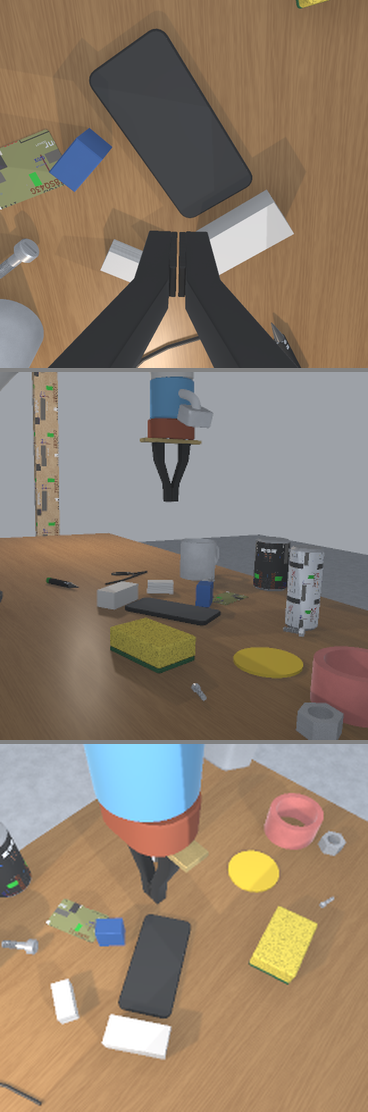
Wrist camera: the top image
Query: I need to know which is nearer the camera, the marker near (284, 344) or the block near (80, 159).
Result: The block
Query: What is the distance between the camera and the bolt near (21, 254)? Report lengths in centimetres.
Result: About 34.0 centimetres
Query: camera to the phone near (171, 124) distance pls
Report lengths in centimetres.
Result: About 30.8 centimetres
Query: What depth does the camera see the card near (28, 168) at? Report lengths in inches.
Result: About 13.1 inches
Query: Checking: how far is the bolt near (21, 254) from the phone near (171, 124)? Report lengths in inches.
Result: About 7.5 inches
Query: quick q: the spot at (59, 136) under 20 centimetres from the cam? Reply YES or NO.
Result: NO
